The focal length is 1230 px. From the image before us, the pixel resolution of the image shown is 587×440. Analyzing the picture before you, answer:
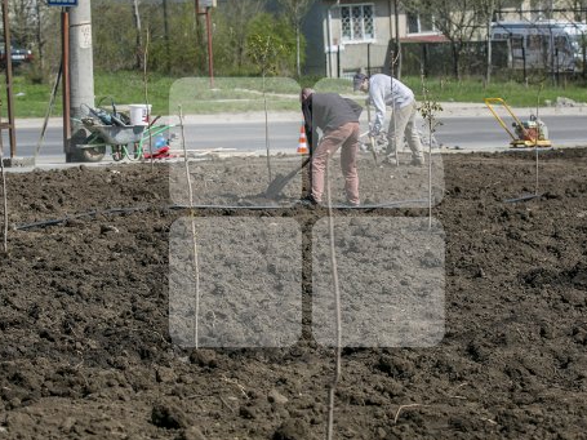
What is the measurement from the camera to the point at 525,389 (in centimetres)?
679

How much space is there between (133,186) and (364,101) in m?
3.94

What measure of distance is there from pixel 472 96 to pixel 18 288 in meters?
24.9

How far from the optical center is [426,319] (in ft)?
26.9

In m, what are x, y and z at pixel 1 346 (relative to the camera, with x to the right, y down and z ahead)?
(-1.75, 0.76, 7.40)

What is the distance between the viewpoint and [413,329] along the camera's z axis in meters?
7.95

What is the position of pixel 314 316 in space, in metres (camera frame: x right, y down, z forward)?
(0.14, 0.65, 8.24)

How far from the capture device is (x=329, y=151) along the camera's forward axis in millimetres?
11938

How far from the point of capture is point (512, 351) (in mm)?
7471

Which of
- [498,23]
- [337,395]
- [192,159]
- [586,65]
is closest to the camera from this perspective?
[337,395]

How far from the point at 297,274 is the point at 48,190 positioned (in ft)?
16.6

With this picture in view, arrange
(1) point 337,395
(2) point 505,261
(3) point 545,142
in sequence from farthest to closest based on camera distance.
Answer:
(3) point 545,142
(2) point 505,261
(1) point 337,395

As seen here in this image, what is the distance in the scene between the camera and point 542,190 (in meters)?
13.5

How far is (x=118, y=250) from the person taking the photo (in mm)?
10049

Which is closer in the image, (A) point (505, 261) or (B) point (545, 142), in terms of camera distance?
(A) point (505, 261)

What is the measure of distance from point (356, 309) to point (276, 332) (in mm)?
763

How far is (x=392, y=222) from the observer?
1113 cm

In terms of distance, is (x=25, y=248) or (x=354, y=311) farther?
(x=25, y=248)

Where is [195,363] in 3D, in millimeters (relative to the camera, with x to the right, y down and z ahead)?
(-570, 833, 7157)

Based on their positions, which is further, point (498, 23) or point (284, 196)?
point (498, 23)

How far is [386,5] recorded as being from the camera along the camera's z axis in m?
50.3

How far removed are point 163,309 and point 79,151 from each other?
8796 mm

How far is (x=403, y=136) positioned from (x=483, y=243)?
5.26 m
